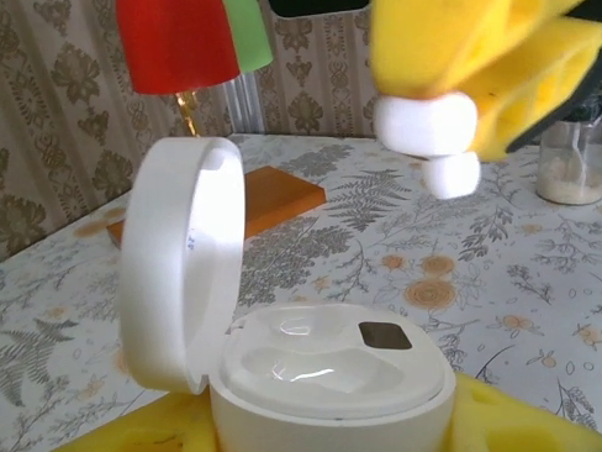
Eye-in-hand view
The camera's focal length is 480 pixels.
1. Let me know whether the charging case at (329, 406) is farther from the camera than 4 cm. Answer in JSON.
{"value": true}
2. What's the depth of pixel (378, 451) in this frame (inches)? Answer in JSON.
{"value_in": 2.4}
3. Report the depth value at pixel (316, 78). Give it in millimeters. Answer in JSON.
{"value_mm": 785}
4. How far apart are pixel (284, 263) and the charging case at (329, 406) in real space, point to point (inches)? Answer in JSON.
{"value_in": 15.2}
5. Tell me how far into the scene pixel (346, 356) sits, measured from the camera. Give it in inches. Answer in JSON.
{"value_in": 2.8}
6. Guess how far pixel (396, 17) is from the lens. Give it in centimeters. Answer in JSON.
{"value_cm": 9.3}
